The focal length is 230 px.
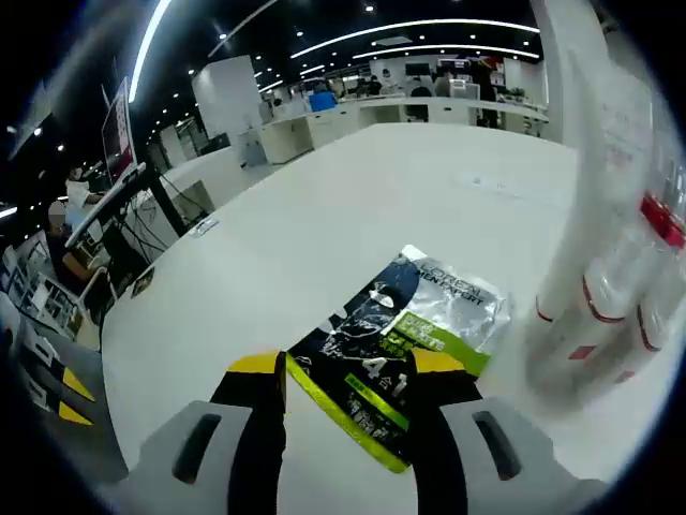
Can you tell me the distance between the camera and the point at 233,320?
19.7 centimetres

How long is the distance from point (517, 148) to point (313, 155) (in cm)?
57.4

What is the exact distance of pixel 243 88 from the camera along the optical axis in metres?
3.241

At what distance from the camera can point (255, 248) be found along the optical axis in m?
0.286

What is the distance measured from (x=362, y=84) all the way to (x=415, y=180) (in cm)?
566.8

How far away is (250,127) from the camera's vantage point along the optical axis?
341.0 centimetres

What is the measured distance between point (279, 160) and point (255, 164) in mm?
830

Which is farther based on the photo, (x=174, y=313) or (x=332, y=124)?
(x=332, y=124)

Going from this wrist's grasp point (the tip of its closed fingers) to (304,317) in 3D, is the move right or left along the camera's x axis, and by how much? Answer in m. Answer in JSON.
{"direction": "left", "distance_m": 0.045}

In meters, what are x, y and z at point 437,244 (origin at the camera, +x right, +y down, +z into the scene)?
(0.095, -0.010, 0.219)

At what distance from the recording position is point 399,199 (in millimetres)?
306

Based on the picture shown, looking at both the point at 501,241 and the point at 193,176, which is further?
the point at 193,176

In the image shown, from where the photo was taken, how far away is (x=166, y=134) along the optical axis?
141.61 inches

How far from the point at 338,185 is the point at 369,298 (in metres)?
0.261

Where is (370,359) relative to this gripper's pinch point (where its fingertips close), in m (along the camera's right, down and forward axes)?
(0.006, 0.017, 0.015)

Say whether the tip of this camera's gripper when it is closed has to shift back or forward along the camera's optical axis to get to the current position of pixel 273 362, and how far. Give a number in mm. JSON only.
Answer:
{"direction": "back", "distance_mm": 37}

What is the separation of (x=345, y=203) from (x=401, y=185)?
0.312 feet

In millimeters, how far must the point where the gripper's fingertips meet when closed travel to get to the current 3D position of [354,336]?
33

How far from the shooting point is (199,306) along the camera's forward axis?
8.71 inches

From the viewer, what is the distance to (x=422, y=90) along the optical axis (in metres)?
2.526

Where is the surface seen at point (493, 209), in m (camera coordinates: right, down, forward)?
(0.192, -0.057, 0.244)

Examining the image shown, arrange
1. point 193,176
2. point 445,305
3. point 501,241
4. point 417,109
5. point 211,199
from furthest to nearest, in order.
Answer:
point 417,109 → point 211,199 → point 193,176 → point 501,241 → point 445,305

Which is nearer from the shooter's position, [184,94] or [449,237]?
[449,237]

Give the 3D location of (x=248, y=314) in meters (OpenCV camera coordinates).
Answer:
(-0.093, 0.059, 0.200)

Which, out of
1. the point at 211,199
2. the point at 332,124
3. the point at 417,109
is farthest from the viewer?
the point at 417,109

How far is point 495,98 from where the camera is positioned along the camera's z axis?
92.11 inches

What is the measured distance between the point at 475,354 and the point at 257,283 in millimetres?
214
